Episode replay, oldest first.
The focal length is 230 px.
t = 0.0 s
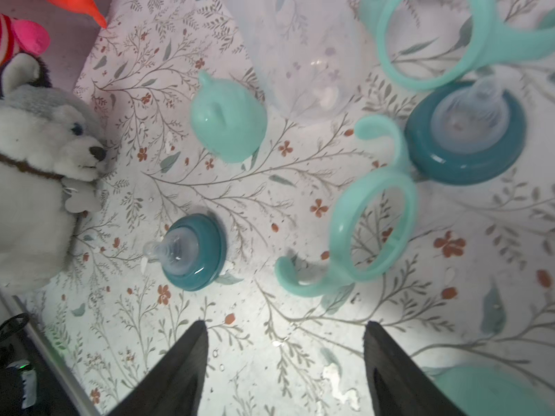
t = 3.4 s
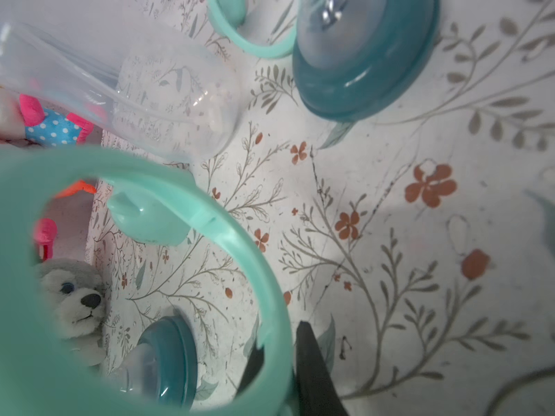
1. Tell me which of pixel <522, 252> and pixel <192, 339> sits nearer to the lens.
pixel <522, 252>
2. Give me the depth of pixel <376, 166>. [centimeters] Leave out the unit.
10.2
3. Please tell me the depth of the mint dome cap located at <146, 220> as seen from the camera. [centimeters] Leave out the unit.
18.3
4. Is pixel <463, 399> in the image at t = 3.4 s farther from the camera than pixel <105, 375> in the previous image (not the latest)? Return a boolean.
False
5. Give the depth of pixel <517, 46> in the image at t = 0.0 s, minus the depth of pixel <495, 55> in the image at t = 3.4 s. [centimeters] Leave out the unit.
5.1
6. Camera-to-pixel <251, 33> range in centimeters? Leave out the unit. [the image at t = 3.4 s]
18.4
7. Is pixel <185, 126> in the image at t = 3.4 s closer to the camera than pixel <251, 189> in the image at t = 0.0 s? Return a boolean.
True
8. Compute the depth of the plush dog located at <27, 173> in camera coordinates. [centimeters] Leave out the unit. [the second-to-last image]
26.9
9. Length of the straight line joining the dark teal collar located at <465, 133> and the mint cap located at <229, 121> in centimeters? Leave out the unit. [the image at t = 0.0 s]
16.9
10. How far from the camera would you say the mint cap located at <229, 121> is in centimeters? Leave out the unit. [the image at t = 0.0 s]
19.7
